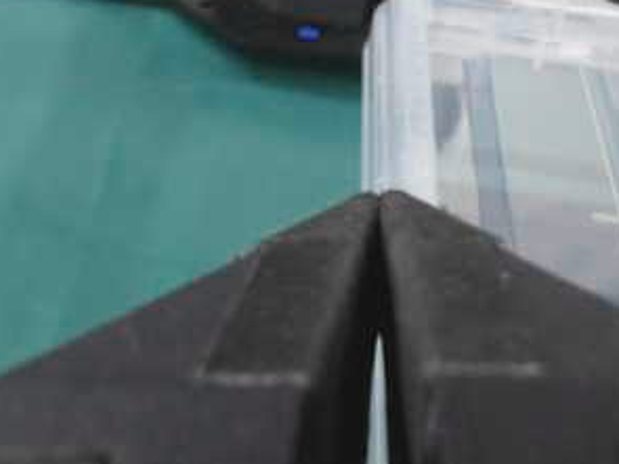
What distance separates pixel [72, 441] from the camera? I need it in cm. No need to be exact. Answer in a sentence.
Pixel [72, 441] has a depth from the camera of 8 cm.
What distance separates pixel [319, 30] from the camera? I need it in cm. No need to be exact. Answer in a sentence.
Pixel [319, 30] has a depth from the camera of 80 cm.
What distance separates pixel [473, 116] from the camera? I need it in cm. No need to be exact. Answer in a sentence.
Pixel [473, 116] has a depth from the camera of 50 cm.
